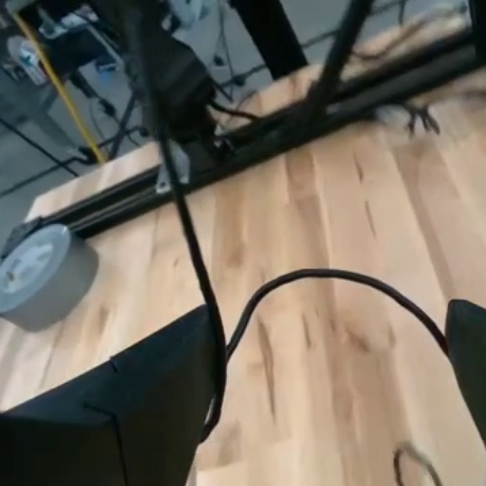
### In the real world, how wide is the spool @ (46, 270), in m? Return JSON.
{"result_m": 0.127}

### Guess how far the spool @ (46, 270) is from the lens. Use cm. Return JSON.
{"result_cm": 53.4}

